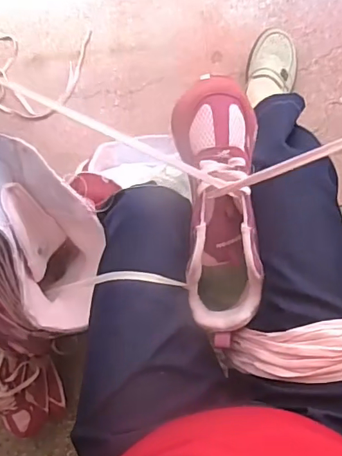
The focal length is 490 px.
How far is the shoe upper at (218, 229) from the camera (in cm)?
50.6
